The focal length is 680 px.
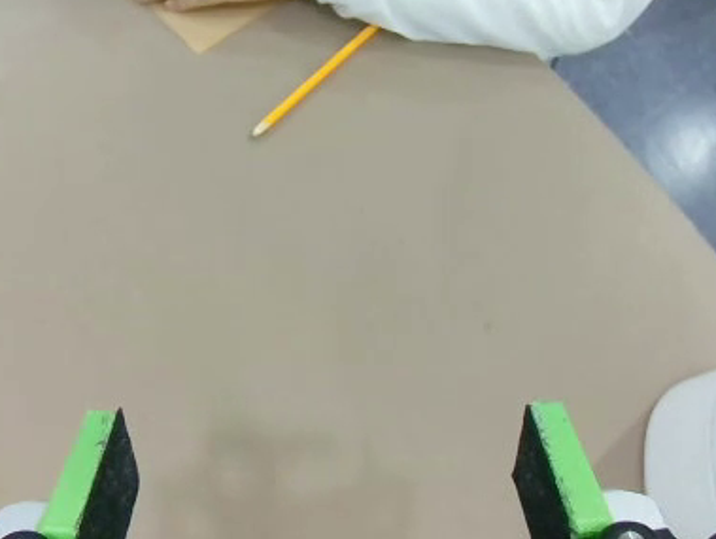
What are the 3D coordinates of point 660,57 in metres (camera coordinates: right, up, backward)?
(0.862, 0.589, -1.756)

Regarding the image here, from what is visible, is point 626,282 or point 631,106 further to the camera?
point 631,106

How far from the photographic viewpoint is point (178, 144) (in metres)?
0.507

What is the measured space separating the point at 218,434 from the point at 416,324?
0.159 metres

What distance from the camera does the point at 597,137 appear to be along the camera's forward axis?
561 millimetres

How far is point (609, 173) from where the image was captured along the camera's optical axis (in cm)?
55.1

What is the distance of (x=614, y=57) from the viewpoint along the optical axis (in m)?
1.735

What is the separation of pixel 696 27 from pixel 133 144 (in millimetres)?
1891

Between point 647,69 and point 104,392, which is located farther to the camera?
point 647,69

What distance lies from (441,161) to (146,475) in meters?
0.320

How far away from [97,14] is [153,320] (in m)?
0.278

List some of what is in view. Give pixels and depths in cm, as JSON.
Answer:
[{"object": "white bin", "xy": [715, 443], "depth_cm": 39.0}, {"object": "brown cover", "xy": [214, 16], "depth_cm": 54.7}, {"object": "yellow pencil", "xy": [314, 78], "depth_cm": 53.3}]

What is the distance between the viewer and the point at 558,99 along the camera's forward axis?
567mm

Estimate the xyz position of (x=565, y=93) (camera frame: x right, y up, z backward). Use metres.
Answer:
(0.183, 0.152, -0.570)

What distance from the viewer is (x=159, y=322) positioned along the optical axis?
46.4cm

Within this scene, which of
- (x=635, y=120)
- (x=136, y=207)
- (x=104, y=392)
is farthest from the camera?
(x=635, y=120)

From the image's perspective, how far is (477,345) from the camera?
1.607ft

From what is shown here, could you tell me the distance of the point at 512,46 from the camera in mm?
559
